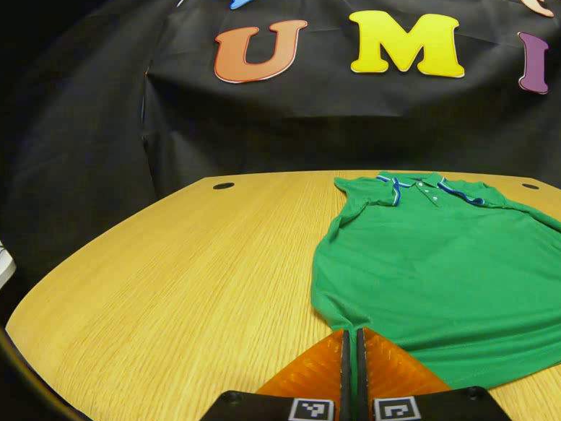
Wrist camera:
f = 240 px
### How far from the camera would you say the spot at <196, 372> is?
roughly 126 mm

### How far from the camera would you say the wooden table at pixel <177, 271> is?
roughly 253 mm

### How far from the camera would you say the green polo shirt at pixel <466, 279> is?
roughly 160 mm

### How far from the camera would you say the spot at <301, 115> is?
roughly 637 mm

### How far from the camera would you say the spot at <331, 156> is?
roughly 662 mm

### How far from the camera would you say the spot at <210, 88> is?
roughly 669 mm

